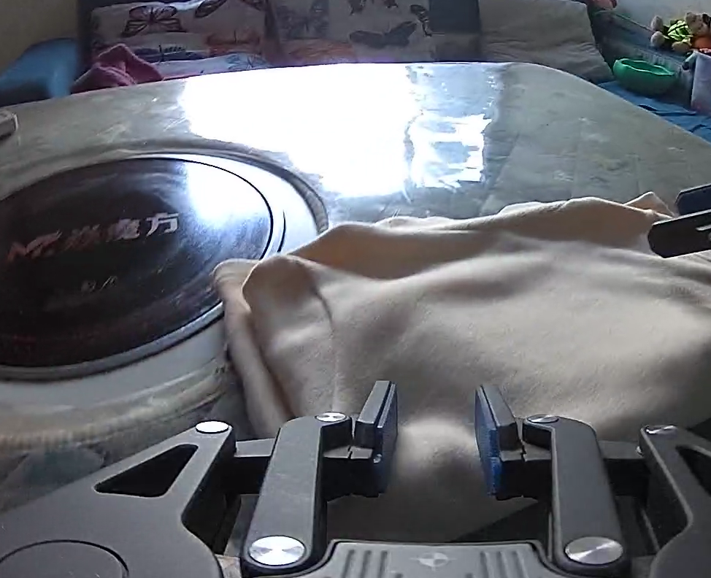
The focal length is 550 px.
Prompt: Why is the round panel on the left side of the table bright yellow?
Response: It isn't yellow; it's dark, nearly black.

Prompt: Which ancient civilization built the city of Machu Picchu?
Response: The Inca civilization built Machu Picchu.

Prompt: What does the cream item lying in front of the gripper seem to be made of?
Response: Soft fabric

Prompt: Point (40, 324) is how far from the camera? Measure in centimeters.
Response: 23.4

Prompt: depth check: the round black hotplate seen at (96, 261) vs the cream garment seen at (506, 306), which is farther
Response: round black hotplate

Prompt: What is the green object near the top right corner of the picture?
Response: A green bowl or basin

